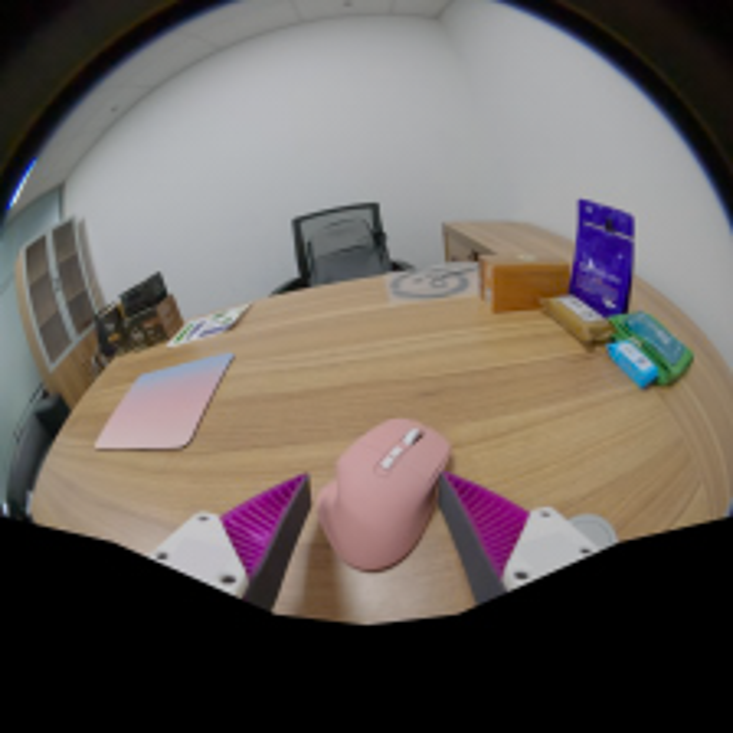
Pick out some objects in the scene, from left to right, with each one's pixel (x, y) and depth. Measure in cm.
- pink blue mouse pad: [165, 407], 34.6 cm
- white printed paper: [211, 325], 59.3 cm
- black mesh office chair: [341, 243], 114.1 cm
- pink computer mouse: [381, 499], 16.2 cm
- wooden cabinet: [463, 240], 97.4 cm
- orange cardboard box: [508, 283], 37.6 cm
- brown snack packet: [571, 312], 31.2 cm

